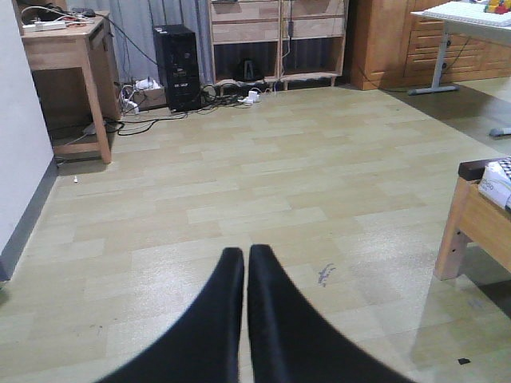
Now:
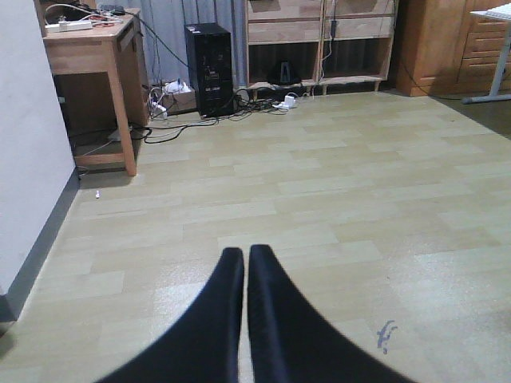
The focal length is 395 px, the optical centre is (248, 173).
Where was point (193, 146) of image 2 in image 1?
[164, 137]
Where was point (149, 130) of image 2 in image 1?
[122, 124]
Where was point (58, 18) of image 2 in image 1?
[33, 19]
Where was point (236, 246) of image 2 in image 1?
[203, 215]
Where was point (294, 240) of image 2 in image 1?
[253, 209]
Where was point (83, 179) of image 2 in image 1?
[61, 167]
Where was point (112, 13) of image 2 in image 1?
[83, 15]
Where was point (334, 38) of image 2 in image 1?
[291, 38]
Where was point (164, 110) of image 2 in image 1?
[136, 106]
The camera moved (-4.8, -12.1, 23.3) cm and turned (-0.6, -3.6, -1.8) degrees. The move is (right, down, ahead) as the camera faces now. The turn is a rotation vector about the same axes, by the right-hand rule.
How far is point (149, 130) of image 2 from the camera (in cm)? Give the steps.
Match in image 1: (122, 124)
Lens distortion: small
With the camera's turn undone = (122, 124) rotated by (0.6, 3.6, 1.8) degrees = (150, 117)
Shift in y = 117 - 130 = -13 px
Pixels from centre = 117 - 173 = -56 px
Depth = (focal length · move down - pixels from centre · move ahead) / shift = (395 · (-12.1) - (-56) · 23.3) / (-13) = (-4779.5 - (-1304.8)) / (-13) = -3474.7 / (-13) = 267.3 cm
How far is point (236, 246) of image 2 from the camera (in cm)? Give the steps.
Match in image 1: (203, 215)
Lens distortion: small
With the camera's turn undone = (203, 215) rotated by (0.6, 3.6, 1.8) degrees = (227, 210)
Shift in y = 210 - 246 = -36 px
Pixels from centre = 210 - 173 = 37 px
Depth = (focal length · move down - pixels from centre · move ahead) / shift = (395 · (-12.1) - 37 · 23.3) / (-36) = (-4779.5 - 862.1) / (-36) = -5641.6 / (-36) = 156.7 cm
